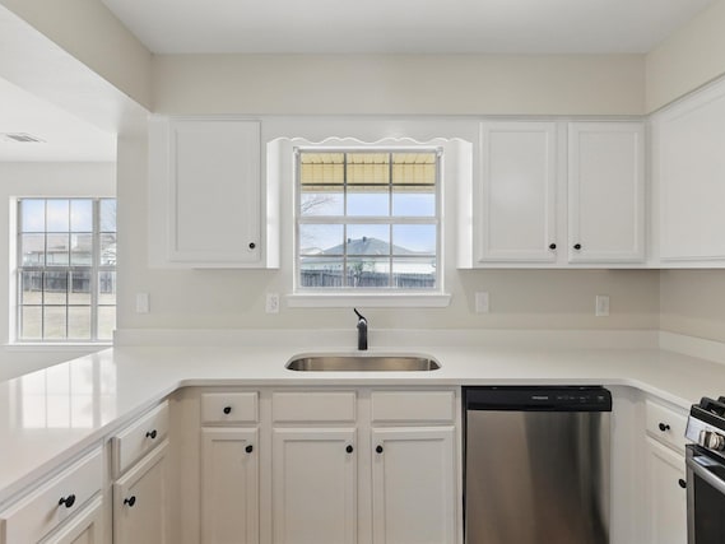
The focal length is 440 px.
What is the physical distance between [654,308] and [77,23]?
10.5 ft

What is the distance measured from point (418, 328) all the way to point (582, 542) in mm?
1255

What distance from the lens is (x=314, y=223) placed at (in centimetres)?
276

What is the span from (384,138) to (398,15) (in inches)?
22.3

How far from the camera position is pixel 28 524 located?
3.40 ft

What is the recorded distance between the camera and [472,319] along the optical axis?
8.49ft

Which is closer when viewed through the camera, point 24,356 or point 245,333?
point 245,333

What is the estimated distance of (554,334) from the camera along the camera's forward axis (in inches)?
100.0

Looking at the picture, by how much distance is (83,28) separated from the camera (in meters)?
1.78

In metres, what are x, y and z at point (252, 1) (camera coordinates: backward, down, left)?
(-1.90, -1.17, 0.48)

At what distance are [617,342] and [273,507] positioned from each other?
2.06m

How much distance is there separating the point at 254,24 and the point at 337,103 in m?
0.53

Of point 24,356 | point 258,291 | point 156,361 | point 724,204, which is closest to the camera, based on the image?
point 724,204

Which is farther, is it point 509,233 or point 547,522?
point 509,233

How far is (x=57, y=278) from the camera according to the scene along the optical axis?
4.82m

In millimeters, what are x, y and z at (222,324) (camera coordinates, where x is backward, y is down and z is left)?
(-2588, 308, 826)

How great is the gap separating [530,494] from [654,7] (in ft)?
7.20

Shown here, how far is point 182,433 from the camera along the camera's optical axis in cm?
189

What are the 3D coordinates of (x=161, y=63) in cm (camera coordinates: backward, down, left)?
(-234, -112, 107)

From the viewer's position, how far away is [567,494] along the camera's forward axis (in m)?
1.86

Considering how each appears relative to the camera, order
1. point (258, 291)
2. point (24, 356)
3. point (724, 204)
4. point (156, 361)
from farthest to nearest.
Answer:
point (24, 356) → point (258, 291) → point (156, 361) → point (724, 204)

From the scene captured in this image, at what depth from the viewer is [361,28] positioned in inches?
82.5

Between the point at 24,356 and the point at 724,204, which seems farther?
the point at 24,356
